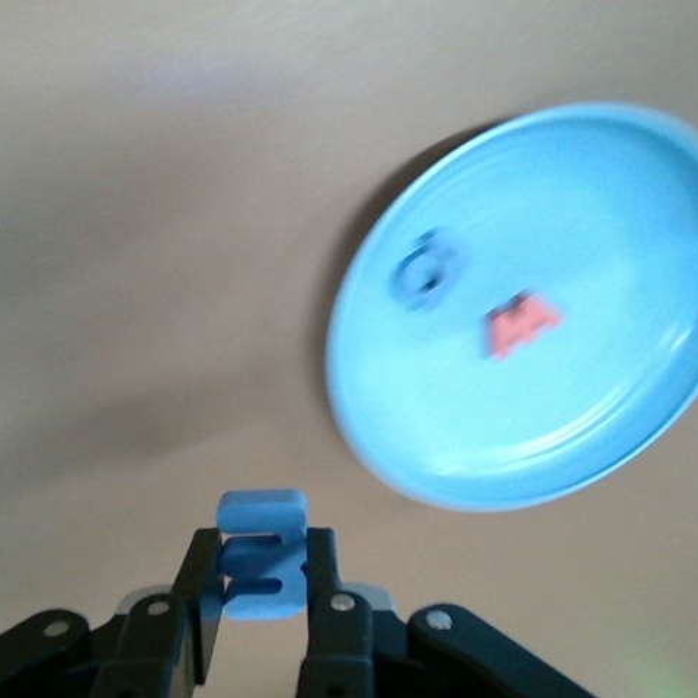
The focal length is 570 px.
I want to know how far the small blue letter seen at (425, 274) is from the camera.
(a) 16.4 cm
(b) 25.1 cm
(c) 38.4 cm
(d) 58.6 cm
b

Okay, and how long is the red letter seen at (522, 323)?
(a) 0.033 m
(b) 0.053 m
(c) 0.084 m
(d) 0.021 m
a

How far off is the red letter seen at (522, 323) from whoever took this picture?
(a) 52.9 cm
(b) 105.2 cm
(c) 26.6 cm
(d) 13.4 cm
c

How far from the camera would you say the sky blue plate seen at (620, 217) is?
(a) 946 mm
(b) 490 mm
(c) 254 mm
c

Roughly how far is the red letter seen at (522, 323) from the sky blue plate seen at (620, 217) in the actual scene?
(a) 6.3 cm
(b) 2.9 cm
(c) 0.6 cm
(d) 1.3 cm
a

